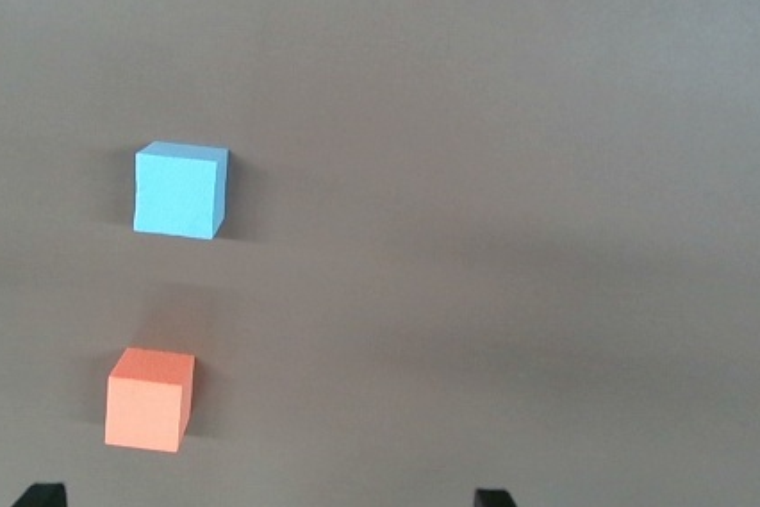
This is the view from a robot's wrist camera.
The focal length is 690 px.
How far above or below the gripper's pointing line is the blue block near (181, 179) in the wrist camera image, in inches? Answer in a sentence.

For the arm to point straight at the blue block near (181, 179), its up/down shift in the gripper's own frame is 2.9 in up.

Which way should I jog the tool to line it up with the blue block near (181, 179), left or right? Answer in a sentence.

In the photo, the blue block near (181, 179) is found to the left of the gripper.

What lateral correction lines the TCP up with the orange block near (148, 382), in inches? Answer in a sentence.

In the left-right direction, the orange block near (148, 382) is displaced from the claw by 5.0 in left.

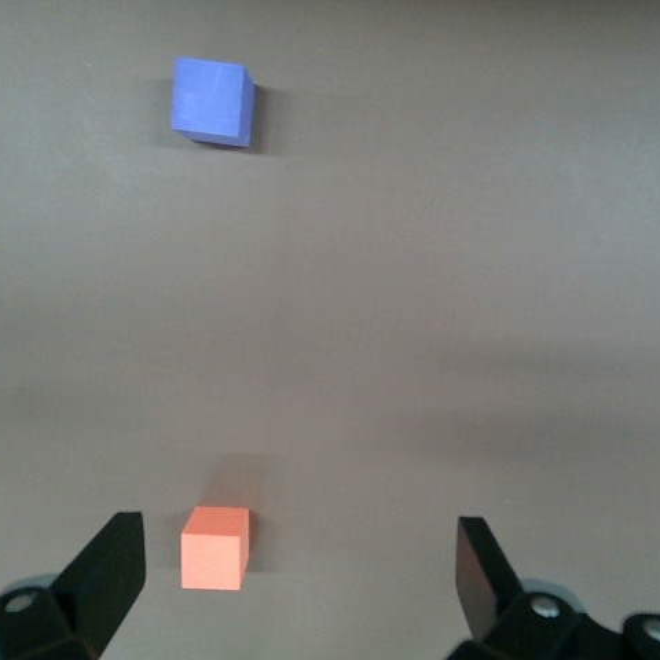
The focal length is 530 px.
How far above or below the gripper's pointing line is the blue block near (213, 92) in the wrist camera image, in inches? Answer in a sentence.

For the arm to point straight at the blue block near (213, 92), its up/down shift in the gripper's own frame is 9.1 in up.

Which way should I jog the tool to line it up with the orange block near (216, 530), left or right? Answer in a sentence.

In the photo, the orange block near (216, 530) is found to the left of the gripper.

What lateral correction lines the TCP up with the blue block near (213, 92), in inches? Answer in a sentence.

In the left-right direction, the blue block near (213, 92) is displaced from the claw by 3.8 in left.

